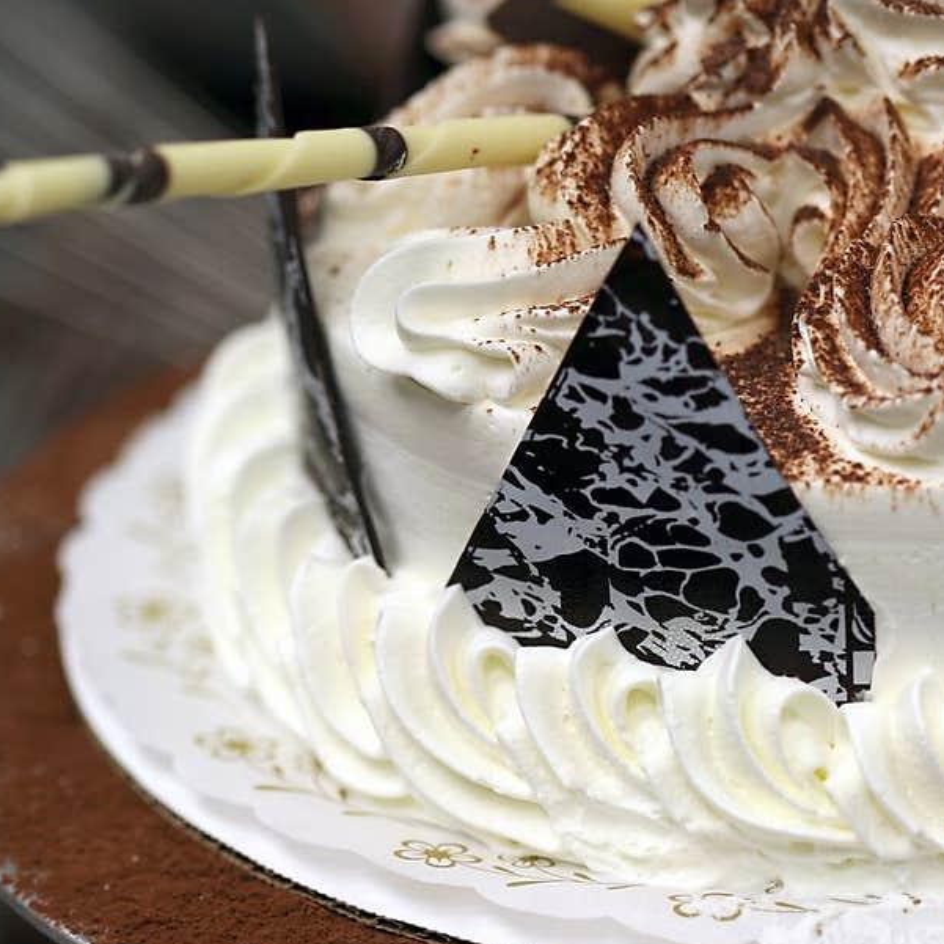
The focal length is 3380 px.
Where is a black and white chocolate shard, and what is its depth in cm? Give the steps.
Location: (311, 341)
Edges: (255, 27), (380, 569)
Span in pixels = √((380 − 255)² + (569 − 27)²) = 556 px
True span ≈ 8.7 cm
Distance from the camera = focal length × true span ÷ span in pixels = 3380 × 8.7 ÷ 556 = 52.9 cm
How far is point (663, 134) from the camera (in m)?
0.51
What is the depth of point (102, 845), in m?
0.51
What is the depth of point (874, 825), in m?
0.48
